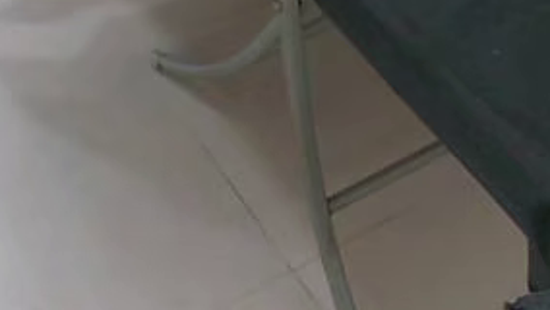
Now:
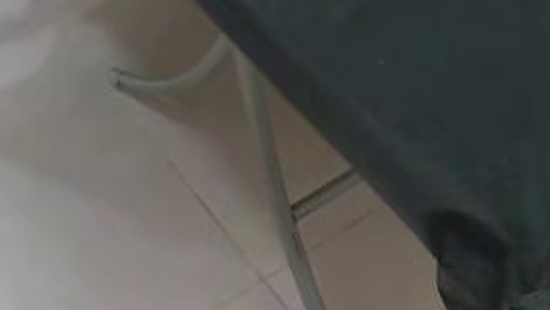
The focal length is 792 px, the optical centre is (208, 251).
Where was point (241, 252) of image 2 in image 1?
[272, 242]
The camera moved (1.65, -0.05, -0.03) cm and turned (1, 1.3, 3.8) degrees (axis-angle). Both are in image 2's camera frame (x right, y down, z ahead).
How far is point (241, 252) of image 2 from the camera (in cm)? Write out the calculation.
Same point in image 1: (272, 242)
Lens distortion: small
Corrected for the turn = (272, 242) rotated by (-1, -1.3, -3.8) degrees = (254, 252)
Shift in x = 254 - 241 = 13 px
Pixels from centre = 254 - 208 = 46 px
Depth = (focal length * move right - pixels from centre * move ahead) / shift = (792 * 1.65 - 46 * (-0.03)) / 13 = (1306.8 - (-1.38)) / 13 = 1308.18 / 13 = 100.6 cm
